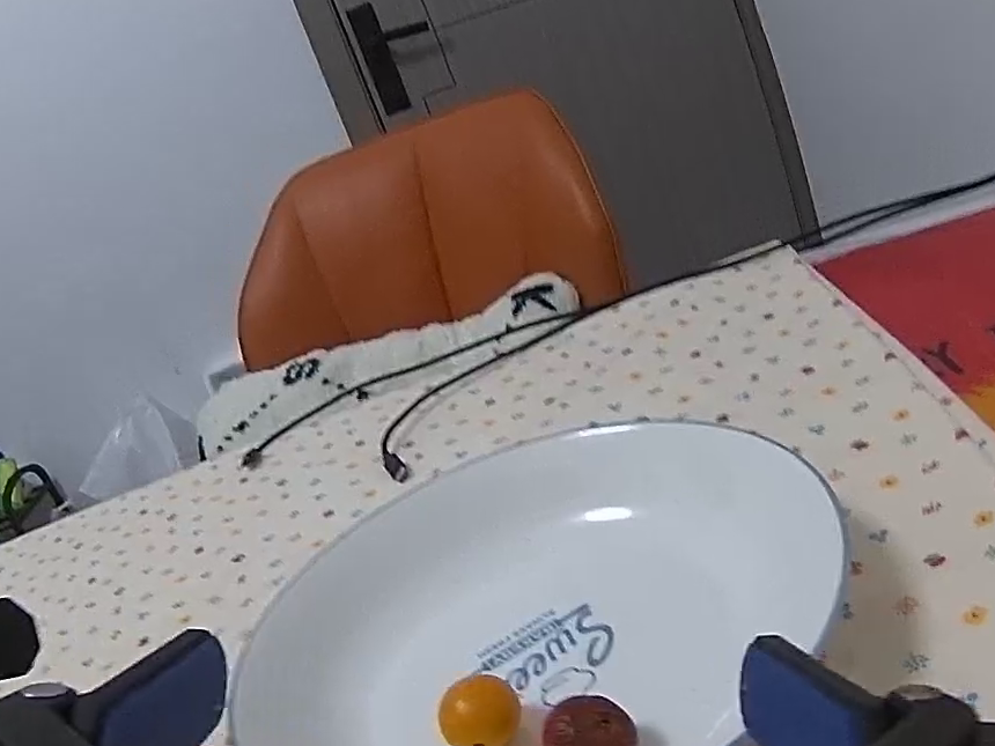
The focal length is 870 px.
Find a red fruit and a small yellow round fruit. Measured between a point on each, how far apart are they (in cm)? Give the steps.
Red fruit: pixel (592, 739), depth: about 22.3 cm
Small yellow round fruit: pixel (477, 713), depth: about 25.0 cm
Gap in the image plane: about 3.1 cm
Depth gap = 25.0 - 22.3 = 2.7 cm
Distance = sqrt(gap in the image plane^2 + depth gap^2) = sqrt(3.1^2 + 2.7^2) = 4.1 cm
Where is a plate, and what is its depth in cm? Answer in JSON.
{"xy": [618, 561], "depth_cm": 32.0}
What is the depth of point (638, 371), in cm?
48.8
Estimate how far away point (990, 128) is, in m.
0.96
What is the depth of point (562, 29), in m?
1.62
